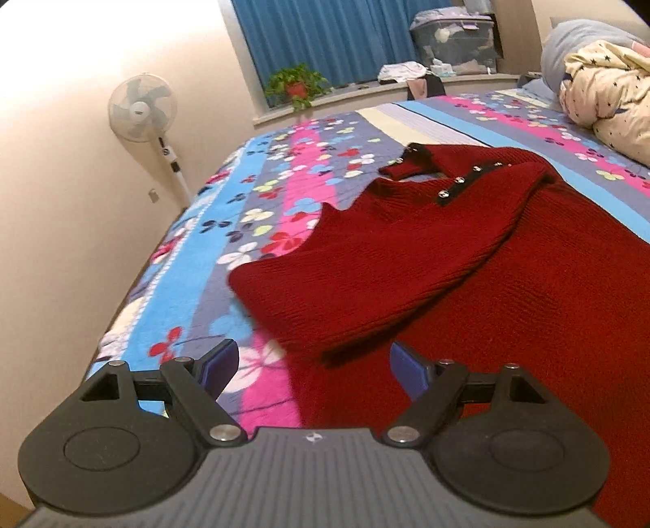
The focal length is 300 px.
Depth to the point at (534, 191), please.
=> Around 13.3 in.
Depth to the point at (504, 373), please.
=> Around 3.3 in.
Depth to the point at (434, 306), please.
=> Around 10.9 in.
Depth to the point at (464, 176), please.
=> Around 15.2 in.
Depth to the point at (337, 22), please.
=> Around 73.7 in.
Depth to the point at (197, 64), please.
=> Around 60.5 in.
